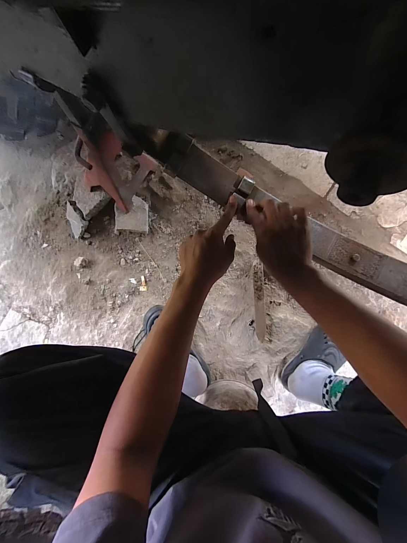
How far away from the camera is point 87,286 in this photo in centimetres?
72.9

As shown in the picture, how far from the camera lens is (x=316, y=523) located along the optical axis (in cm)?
24.1

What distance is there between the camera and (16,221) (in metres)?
0.767

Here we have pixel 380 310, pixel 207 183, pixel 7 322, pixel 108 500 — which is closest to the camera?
pixel 108 500

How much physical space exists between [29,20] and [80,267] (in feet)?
1.917

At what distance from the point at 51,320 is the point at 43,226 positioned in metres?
0.301

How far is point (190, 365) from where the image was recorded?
582 mm

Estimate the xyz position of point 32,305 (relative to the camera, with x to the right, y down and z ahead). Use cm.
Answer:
(-53.4, 10.6, 73.0)

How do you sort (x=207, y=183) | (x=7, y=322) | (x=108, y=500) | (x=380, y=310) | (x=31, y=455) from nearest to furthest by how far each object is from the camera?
(x=108, y=500), (x=31, y=455), (x=207, y=183), (x=380, y=310), (x=7, y=322)

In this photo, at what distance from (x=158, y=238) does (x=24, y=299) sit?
1.520 ft

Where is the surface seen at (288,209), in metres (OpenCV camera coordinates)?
(0.142, -0.104, 0.391)

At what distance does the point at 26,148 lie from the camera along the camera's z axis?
0.788 m

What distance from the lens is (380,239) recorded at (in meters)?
0.694

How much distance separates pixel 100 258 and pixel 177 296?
0.475 metres

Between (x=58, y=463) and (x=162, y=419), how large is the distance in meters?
0.136

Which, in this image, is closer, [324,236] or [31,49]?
[31,49]

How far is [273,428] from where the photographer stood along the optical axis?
416 millimetres

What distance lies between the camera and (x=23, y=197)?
773 millimetres

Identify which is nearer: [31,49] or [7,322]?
[31,49]

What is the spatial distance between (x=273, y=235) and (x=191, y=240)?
137mm

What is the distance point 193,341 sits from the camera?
2.239 ft

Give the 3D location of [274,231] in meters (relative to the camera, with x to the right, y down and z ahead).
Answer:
(0.114, -0.065, 0.373)

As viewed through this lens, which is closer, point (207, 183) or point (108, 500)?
point (108, 500)
